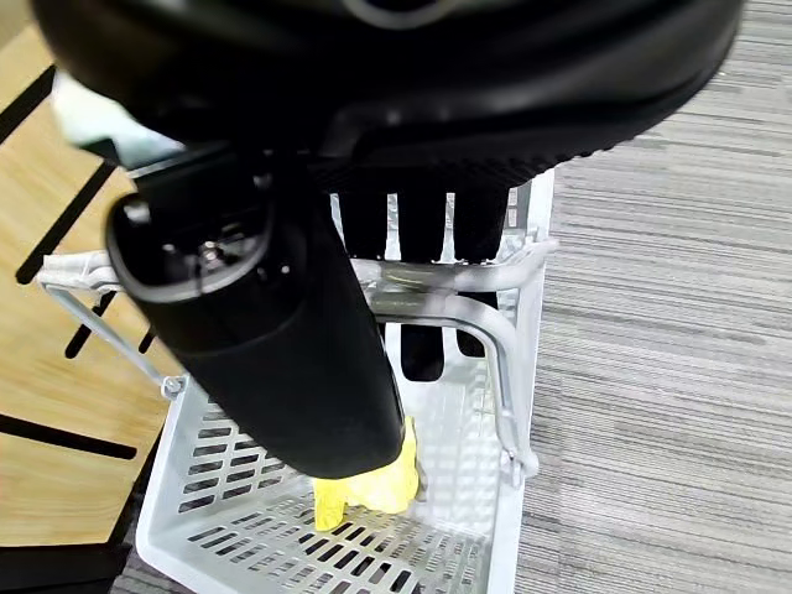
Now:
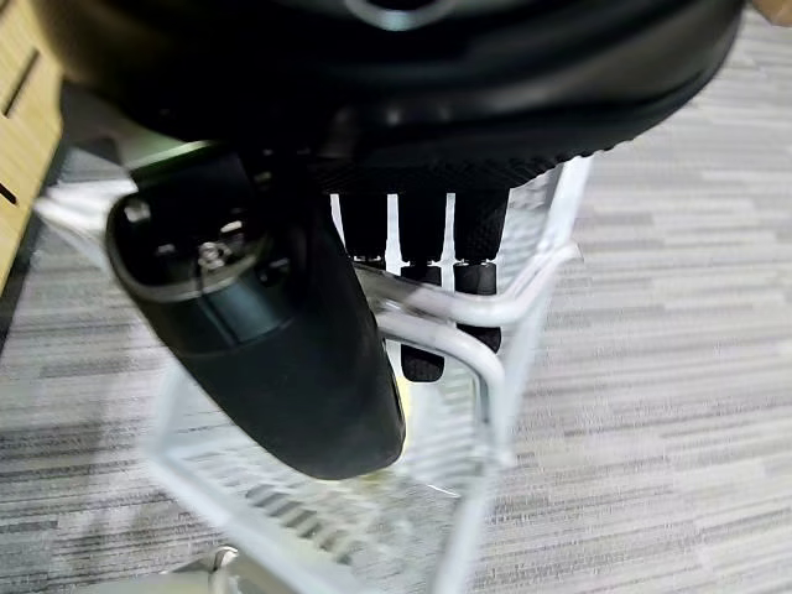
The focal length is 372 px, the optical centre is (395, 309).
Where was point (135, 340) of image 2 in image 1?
hidden
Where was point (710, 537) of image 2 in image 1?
out of view
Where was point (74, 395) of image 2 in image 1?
hidden
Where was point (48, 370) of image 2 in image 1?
hidden
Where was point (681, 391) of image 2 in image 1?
out of view
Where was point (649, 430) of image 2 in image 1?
out of view
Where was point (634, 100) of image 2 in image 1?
on the gripper
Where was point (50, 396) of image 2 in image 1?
hidden
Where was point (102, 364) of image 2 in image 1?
hidden
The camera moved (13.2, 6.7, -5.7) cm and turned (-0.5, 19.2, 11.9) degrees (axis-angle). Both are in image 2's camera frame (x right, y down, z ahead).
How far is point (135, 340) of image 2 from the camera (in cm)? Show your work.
Same point in image 1: hidden, so can't triangulate
Estimated depth ≈ 67.5 cm
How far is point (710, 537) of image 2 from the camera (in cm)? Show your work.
Same point in image 1: out of view, so can't triangulate
Estimated depth ≈ 58.5 cm
